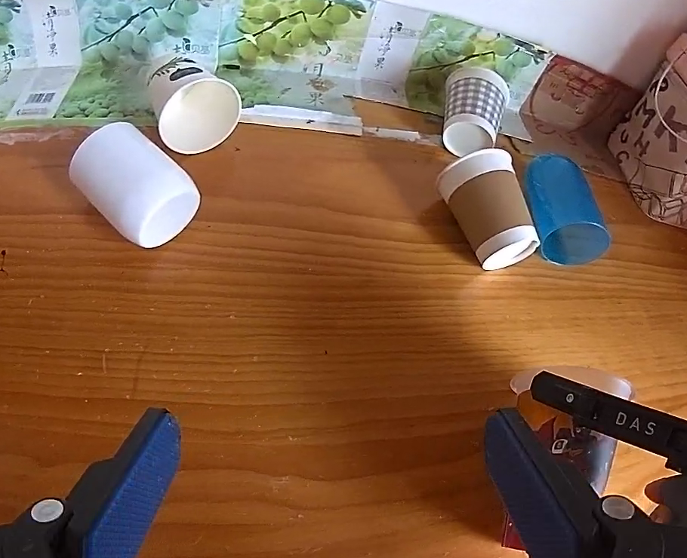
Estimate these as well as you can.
[request] If I'm looking through this camera, how far away is the spot at pixel (x=226, y=27)? In centimetres, please.
[reply] 41.8
[request] If I'm looking through this camera, how far away is the spot at pixel (x=93, y=308)? In centimetres, please.
[reply] 28.5
[request] If I'm looking through this camera, how far away is the spot at pixel (x=559, y=73)? In centimetres, please.
[reply] 48.5
[request] If I'm looking through this camera, how far away is the spot at pixel (x=16, y=246)? In centimetres, please.
[reply] 29.2
[request] If I'm looking through this camera, how far away is the spot at pixel (x=218, y=89)? In centimetres, please.
[reply] 34.2
[request] If I'm looking through this camera, how far away is the spot at pixel (x=183, y=33)? In centimetres, please.
[reply] 41.4
